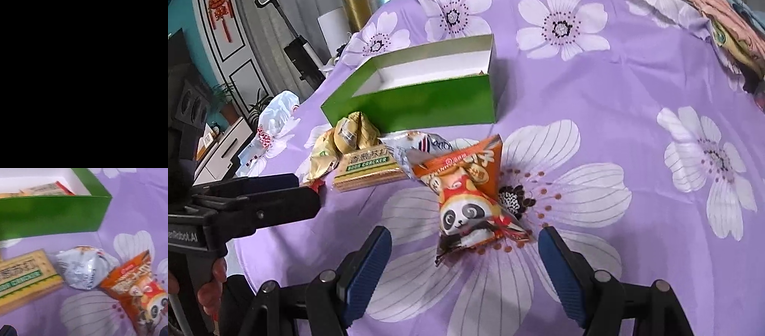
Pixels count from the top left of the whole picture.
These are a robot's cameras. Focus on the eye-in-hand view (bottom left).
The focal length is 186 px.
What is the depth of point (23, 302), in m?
0.189
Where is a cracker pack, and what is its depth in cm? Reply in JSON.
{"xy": [15, 279], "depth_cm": 19.2}
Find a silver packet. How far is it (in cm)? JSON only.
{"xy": [83, 267], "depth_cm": 20.1}
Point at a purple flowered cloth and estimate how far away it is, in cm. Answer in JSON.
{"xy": [150, 213], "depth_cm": 40.4}
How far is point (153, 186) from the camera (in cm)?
52.3
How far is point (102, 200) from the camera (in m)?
0.253
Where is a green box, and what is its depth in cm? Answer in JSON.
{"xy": [18, 216], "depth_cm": 21.8}
